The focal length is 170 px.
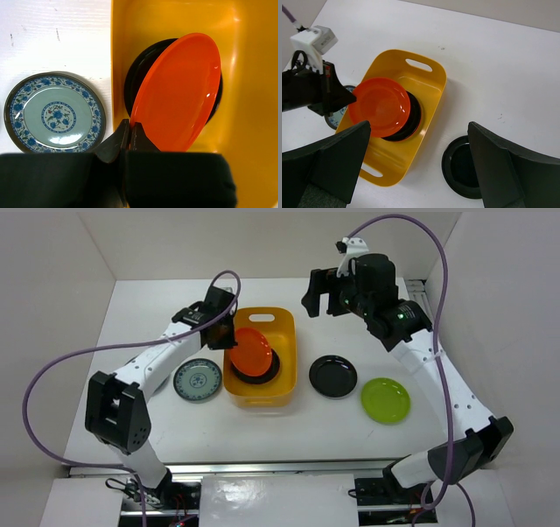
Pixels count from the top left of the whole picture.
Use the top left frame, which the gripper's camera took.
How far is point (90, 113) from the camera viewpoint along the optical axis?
10.80 inches

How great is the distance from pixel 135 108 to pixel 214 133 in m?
0.232

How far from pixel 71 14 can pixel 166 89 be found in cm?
18.1

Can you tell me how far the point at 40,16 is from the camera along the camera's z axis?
0.769ft

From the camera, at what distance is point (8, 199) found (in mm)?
29

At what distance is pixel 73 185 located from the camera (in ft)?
0.104

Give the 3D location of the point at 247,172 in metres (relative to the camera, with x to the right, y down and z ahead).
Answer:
(0.163, 0.100, 0.254)

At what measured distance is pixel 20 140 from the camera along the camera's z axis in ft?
0.875

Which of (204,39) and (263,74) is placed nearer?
(204,39)

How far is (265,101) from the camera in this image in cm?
22.9

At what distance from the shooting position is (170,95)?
17.1cm

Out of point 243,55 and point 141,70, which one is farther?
point 243,55

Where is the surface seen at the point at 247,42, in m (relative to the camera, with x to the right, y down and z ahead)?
(0.161, -0.093, 0.250)

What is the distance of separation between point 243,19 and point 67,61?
0.267m

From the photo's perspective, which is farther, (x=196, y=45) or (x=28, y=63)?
(x=28, y=63)

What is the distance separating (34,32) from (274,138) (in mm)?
356

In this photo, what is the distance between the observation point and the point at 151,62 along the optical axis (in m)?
0.223

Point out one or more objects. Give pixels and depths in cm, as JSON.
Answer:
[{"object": "orange plate", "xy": [178, 90], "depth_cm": 17.7}, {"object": "black plate", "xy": [132, 81], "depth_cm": 22.8}, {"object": "blue-patterned plate", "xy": [54, 115], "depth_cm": 27.1}]
